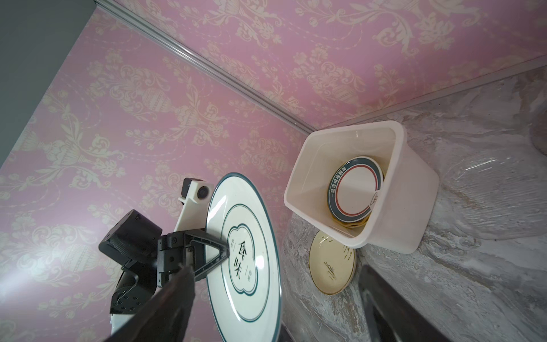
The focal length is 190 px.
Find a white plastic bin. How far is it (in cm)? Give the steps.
Pixel: (394, 229)
Endpoints: (342, 243), (387, 121)
Size in the image = √((387 - 342)² + (243 - 121)²) = 130 px
Physical size ≈ 22.9 cm
Distance = focal length × physical size / size in the image = 190 × 22.9 / 130 = 33.5 cm
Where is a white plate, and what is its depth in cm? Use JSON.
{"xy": [244, 285], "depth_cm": 21.5}
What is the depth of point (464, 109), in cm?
42.3
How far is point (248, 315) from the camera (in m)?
0.20
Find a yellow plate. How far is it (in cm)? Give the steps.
Pixel: (333, 260)
Endpoints: (309, 255), (351, 278)
Size in the image = √((351 - 309)² + (278 - 255)²) = 48 px
Physical size ≈ 14.5 cm
Distance = focal length × physical size / size in the image = 190 × 14.5 / 48 = 57.4 cm
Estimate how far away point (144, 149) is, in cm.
70.3
